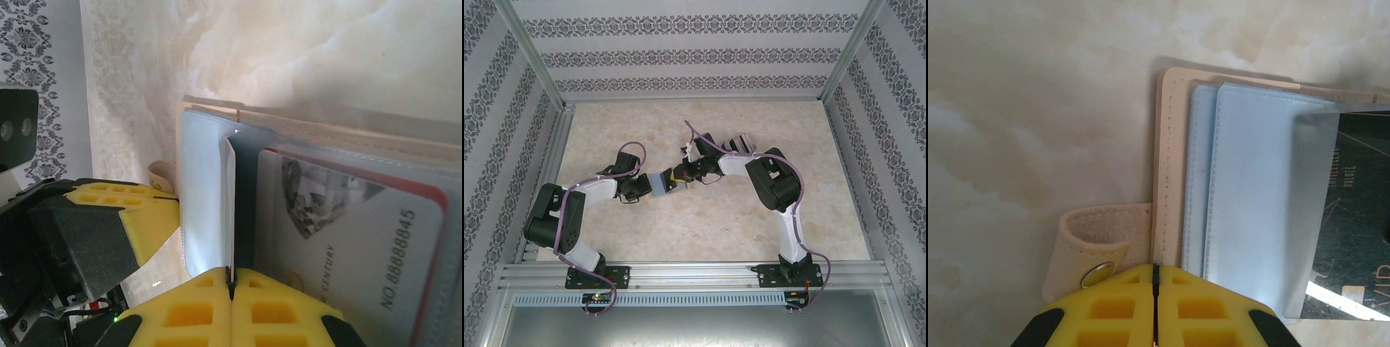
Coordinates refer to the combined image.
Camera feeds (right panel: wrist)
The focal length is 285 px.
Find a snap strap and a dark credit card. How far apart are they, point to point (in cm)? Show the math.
Snap strap: at (1098, 249), depth ≈ 7.6 cm
Dark credit card: at (1358, 209), depth ≈ 10.7 cm
Difference across the image ≈ 9.3 cm
Depth difference = 10.7 - 7.6 = 3.1 cm
Distance = sqrt(difference across the image^2 + depth difference^2) = sqrt(9.3^2 + 3.1^2) = 9.8 cm
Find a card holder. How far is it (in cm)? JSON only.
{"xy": [1168, 166], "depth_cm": 8.9}
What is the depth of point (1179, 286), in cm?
7.4
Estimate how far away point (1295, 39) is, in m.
0.104
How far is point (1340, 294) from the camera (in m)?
0.115
